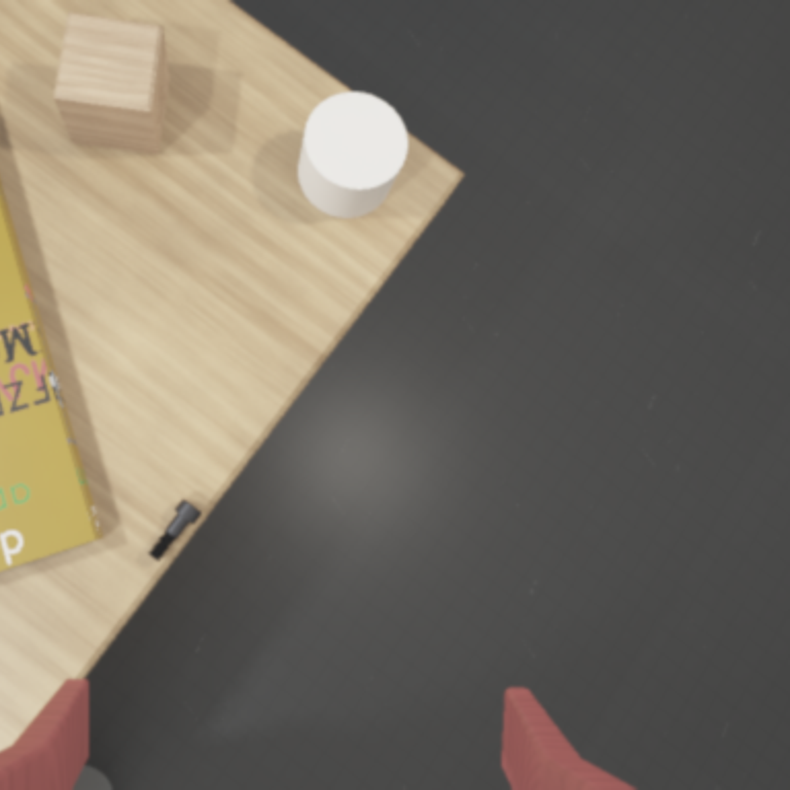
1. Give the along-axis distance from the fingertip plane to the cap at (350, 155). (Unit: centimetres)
Around 14cm
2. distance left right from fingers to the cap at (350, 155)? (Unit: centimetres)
2cm right
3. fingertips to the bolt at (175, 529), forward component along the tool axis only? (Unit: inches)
Around 5in
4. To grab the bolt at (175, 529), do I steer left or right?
Left
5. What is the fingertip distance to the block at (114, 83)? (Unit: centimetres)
Around 22cm
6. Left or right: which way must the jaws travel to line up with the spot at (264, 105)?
Left
